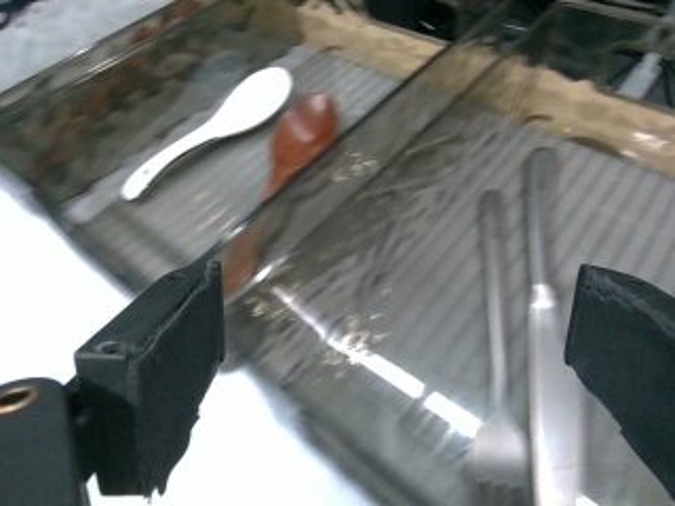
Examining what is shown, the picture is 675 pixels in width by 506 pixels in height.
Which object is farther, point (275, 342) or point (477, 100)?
point (477, 100)

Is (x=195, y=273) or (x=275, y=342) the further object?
(x=275, y=342)

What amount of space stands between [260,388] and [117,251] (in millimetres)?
128

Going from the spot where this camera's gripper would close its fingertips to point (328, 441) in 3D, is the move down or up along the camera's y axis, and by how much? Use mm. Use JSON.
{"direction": "down", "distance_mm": 74}

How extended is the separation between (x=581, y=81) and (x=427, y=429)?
222 millimetres

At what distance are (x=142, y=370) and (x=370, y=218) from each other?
0.193 metres

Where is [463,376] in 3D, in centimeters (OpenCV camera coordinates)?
(5.6, 5.5, 20.4)

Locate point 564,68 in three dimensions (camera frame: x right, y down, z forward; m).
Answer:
(0.136, -0.111, 0.271)

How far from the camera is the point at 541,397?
0.638 ft

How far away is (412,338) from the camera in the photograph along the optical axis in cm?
21.7

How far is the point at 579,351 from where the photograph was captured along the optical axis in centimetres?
9.1

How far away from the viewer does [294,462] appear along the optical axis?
0.624 ft

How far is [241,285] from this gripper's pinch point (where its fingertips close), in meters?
0.091

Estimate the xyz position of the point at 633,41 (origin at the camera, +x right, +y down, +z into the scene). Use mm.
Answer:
(159, -114, 240)

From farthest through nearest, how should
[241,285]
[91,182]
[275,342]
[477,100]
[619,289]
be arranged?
[91,182] → [477,100] → [275,342] → [241,285] → [619,289]

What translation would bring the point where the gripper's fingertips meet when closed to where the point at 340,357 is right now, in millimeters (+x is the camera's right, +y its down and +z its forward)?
(-10, 42, 103)

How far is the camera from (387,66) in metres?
0.351

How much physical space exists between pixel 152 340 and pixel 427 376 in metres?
0.161

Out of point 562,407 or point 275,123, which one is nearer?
point 562,407

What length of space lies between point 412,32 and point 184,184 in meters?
0.192

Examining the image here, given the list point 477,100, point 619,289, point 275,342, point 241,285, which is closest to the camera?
point 619,289

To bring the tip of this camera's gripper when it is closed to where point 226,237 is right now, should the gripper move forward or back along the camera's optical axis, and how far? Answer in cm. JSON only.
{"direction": "forward", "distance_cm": 5.6}

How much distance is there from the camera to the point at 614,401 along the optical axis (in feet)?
0.265

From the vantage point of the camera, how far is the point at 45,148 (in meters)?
0.295

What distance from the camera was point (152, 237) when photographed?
0.274m

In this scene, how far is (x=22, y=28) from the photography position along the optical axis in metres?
0.366

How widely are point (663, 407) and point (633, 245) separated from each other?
0.650ft
